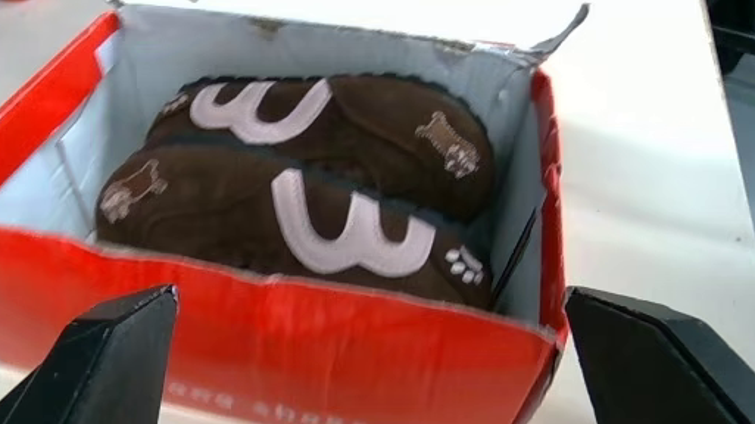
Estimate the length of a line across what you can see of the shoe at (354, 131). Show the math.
True size: about 14.0 cm
Opposite edges: (183, 90), (495, 165)
Size in the image = sqrt((495 - 183)^2 + (165 - 90)^2) = 321 px
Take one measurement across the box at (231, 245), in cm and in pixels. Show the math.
True size: about 16.5 cm
Opposite edges: (218, 413), (249, 17)
Size in the image = sqrt((249 - 218)^2 + (413 - 17)^2) = 397 px
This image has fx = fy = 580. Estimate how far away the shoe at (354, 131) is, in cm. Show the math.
Depth = focal length * true size / size in the image = 580 * 14.0 / 321 = 25.3 cm
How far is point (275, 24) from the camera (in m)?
0.244
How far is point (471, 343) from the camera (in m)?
0.157
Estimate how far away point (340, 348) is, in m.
0.171
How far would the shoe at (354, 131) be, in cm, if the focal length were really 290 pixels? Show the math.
Depth = focal length * true size / size in the image = 290 * 14.0 / 321 = 12.6 cm
